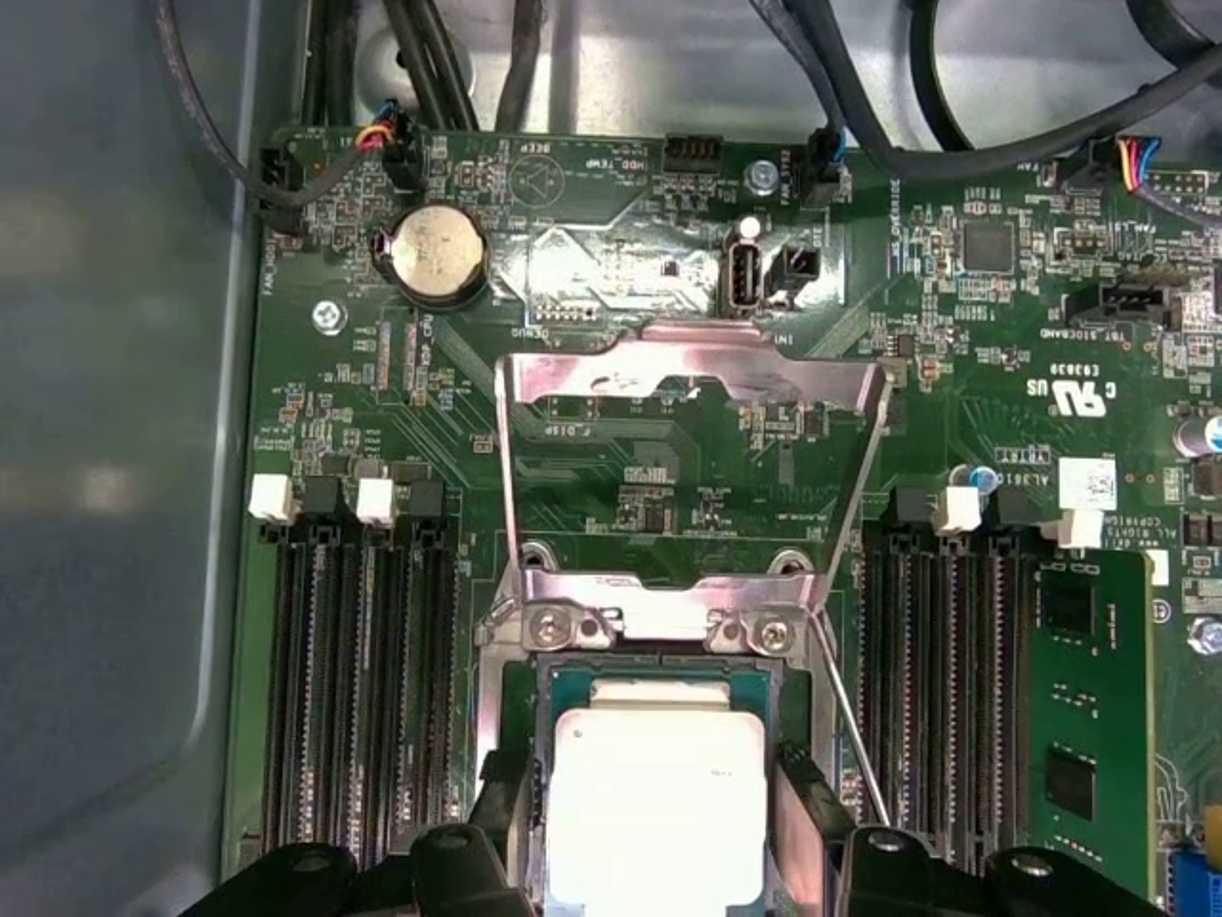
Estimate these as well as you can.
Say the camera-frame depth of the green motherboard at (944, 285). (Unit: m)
0.169 m
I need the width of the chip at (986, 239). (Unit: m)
0.011 m
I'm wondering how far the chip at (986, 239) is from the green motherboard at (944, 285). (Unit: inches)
0.6 in
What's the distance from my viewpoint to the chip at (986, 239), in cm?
17.0 cm
